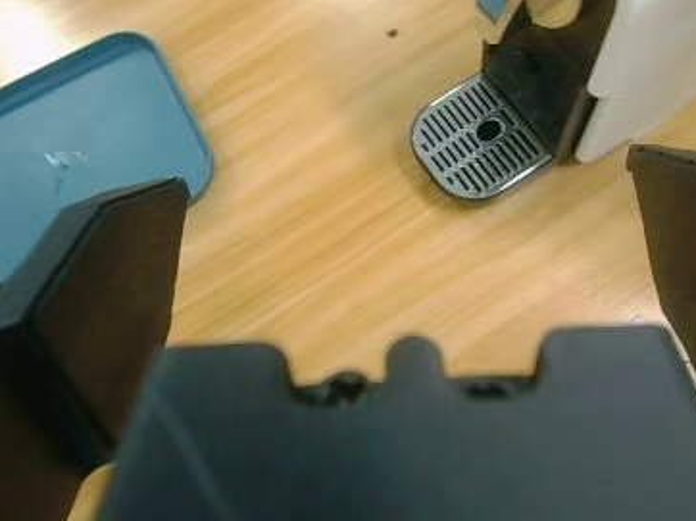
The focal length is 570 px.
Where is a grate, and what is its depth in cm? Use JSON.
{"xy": [472, 143], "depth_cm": 39.4}
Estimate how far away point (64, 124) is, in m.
0.449
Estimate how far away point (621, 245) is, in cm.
38.7
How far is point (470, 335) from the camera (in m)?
0.375
